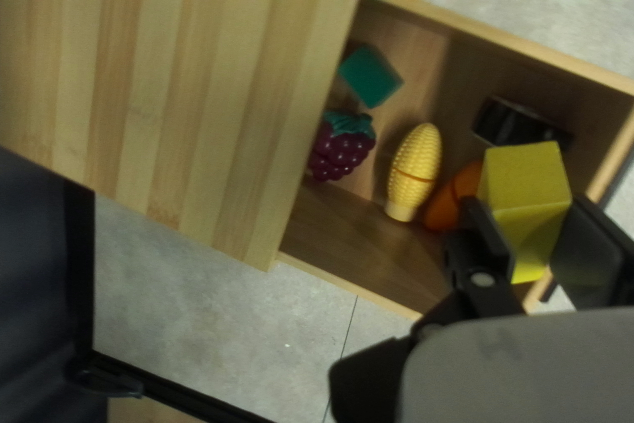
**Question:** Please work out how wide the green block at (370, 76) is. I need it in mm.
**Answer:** Just about 40 mm.

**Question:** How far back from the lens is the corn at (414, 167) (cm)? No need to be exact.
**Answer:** 32 cm, roughly.

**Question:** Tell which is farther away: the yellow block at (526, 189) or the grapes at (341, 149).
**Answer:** That would be the grapes.

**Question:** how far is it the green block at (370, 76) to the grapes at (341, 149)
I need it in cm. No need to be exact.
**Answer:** Just about 6 cm.

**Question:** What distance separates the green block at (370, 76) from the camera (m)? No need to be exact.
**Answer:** Depth: 0.30 m.

